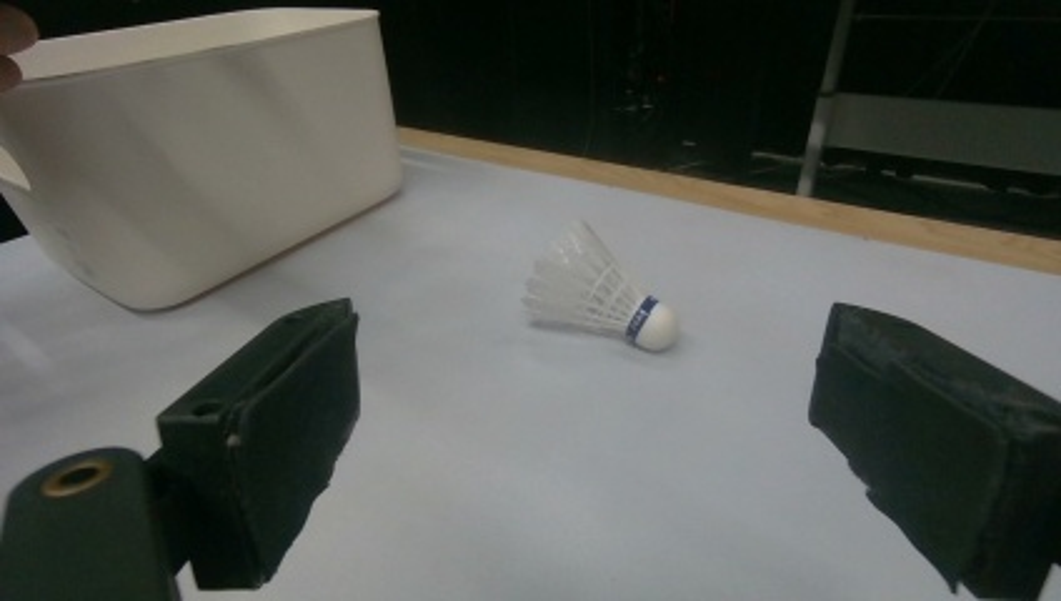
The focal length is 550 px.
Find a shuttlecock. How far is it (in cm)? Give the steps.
Location: (599, 296)
Endpoints: (542, 256), (633, 346)
Span in the image = √((633 − 542)² + (346 − 256)²) = 128 px
True span ≈ 7.1 cm
Distance from the camera = focal length × true span / span in the image = 550 × 7.1 / 128 = 30.5 cm
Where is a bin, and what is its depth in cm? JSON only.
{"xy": [188, 138], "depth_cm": 32.1}
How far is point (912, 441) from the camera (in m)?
0.068
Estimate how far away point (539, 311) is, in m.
0.309
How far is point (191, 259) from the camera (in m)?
0.347
